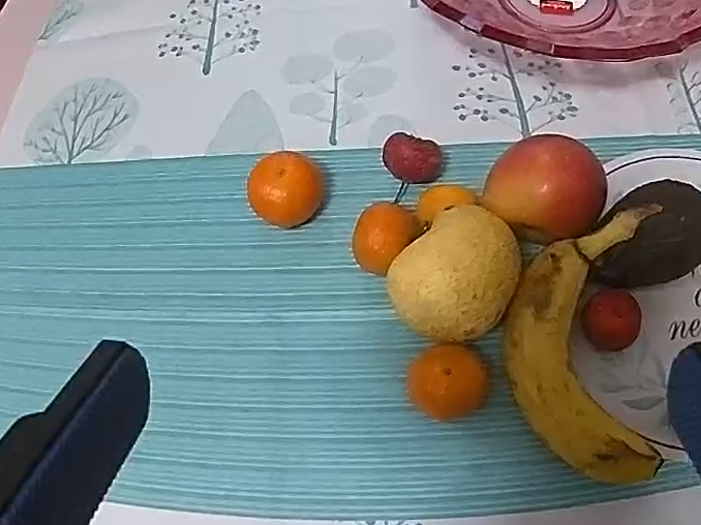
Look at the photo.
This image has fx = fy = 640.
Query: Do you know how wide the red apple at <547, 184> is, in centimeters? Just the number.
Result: 6.4
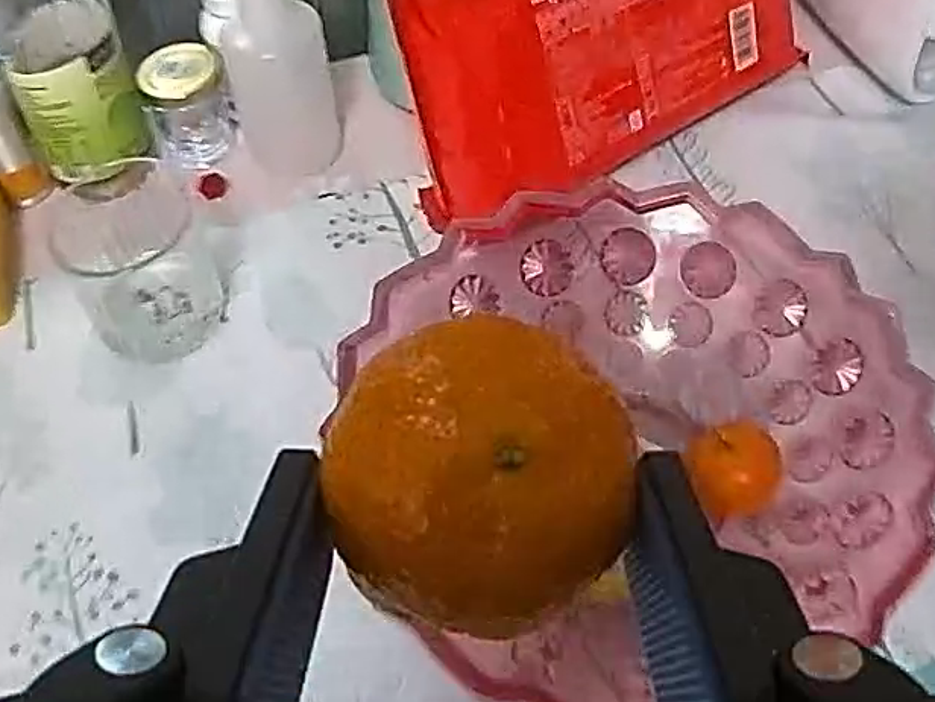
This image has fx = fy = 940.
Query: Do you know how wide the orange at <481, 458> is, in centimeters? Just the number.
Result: 3.7
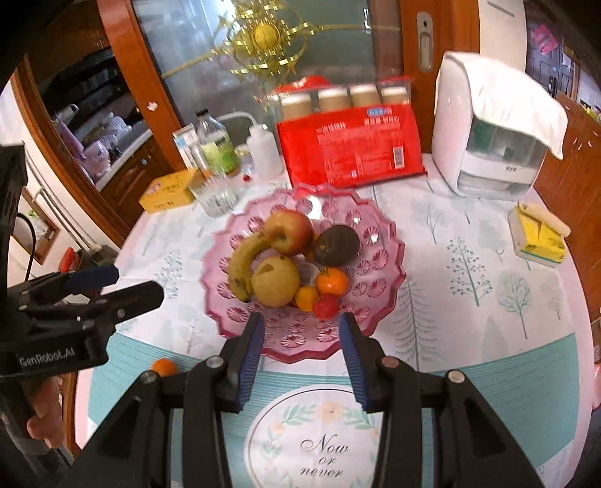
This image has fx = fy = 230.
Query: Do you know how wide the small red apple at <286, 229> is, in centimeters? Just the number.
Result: 6.5
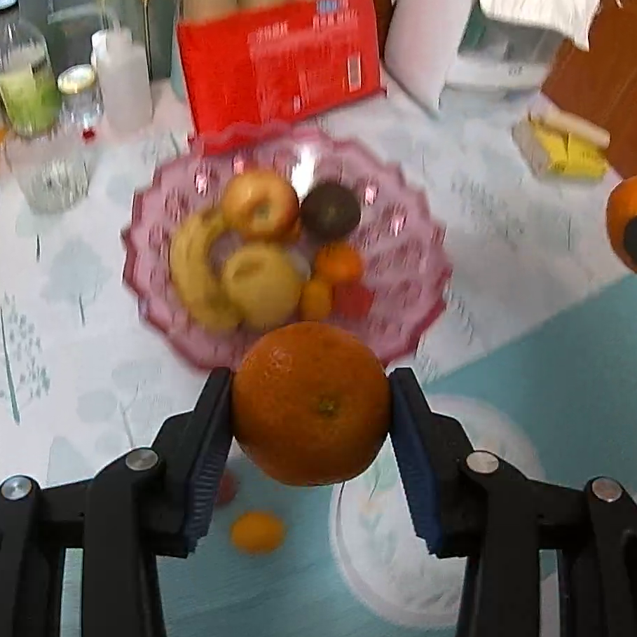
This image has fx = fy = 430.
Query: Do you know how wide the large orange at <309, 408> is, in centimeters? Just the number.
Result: 4.1
